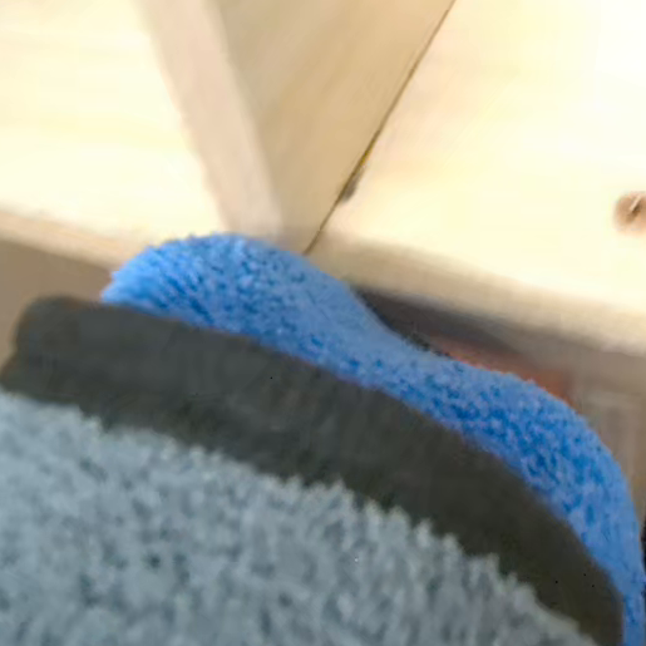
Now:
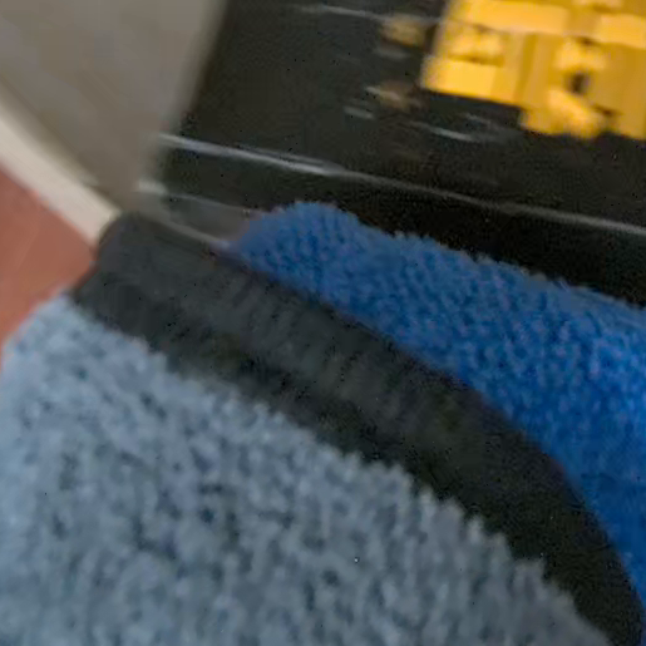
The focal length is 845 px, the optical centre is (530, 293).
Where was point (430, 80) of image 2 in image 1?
out of view
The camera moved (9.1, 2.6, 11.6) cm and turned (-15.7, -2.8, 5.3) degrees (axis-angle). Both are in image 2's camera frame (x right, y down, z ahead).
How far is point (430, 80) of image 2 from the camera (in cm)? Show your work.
Same point in image 1: out of view, so can't triangulate
Depth ≈ 10.8 cm
